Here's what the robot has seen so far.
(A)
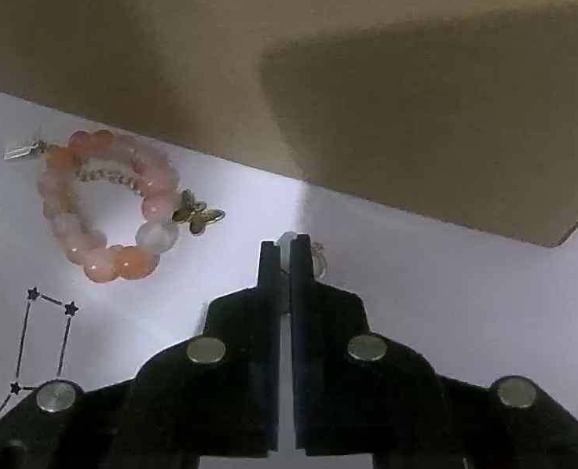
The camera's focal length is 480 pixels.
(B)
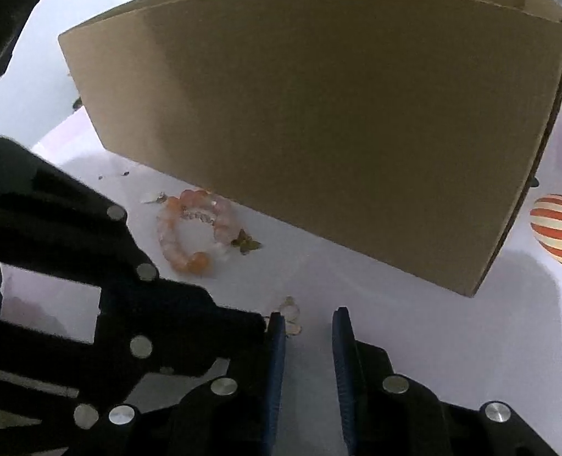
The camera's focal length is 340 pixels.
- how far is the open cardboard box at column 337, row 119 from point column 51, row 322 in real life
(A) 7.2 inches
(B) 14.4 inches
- (A)
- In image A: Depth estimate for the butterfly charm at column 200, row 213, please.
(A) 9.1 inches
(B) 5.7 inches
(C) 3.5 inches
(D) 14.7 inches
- (B)
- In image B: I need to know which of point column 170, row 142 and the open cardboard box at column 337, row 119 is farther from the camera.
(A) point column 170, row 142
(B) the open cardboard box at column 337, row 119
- (A)
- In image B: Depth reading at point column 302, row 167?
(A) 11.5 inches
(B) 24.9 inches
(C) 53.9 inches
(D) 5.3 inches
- (D)
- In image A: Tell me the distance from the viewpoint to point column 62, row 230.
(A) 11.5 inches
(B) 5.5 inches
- (B)
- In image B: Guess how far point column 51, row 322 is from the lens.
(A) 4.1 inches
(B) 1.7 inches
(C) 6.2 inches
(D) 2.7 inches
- (C)
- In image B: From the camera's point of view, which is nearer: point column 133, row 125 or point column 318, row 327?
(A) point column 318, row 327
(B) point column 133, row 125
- (A)
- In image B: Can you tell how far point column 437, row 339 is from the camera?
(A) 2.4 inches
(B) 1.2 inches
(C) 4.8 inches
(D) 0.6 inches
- (C)
